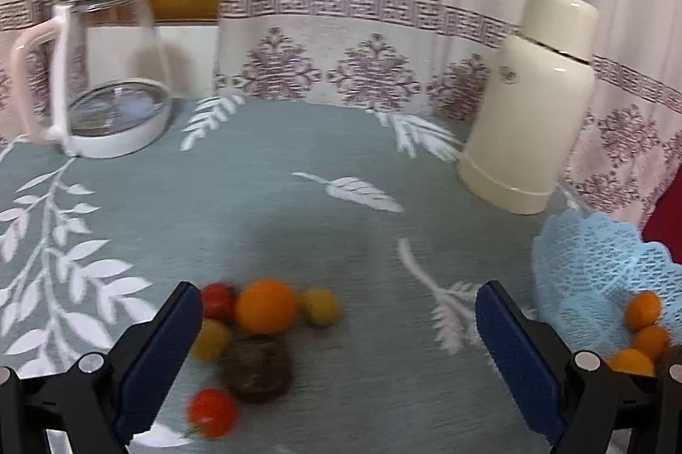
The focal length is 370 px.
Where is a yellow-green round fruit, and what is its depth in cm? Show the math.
Location: (321, 306)
Endpoints: (321, 288), (321, 326)
Span in the image = 326 − 288 = 38 px
Actual span ≈ 2.5 cm
Depth = focal length × actual span / span in the image = 370 × 2.5 / 38 = 24.3 cm
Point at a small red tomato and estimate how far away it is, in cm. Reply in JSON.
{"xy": [212, 411], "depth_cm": 15.3}
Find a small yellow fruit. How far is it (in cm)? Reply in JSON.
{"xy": [212, 343], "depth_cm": 19.0}
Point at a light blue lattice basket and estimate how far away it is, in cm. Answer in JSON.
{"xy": [590, 263], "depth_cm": 28.8}
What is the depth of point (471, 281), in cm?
27.9
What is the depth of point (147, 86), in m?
0.403
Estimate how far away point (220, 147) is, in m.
0.395
